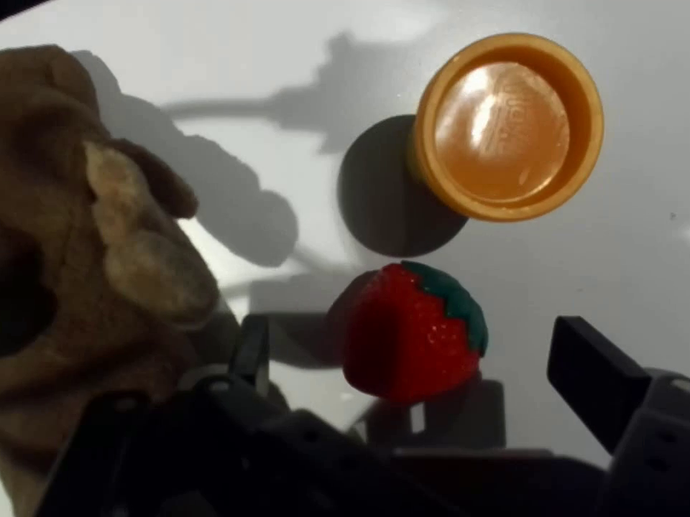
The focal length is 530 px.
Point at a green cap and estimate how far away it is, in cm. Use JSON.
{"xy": [464, 306], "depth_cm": 16.7}
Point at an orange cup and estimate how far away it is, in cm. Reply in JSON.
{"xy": [504, 132], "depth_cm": 15.0}
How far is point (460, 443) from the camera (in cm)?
21.0
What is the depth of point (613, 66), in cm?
19.8
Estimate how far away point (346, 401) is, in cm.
20.7
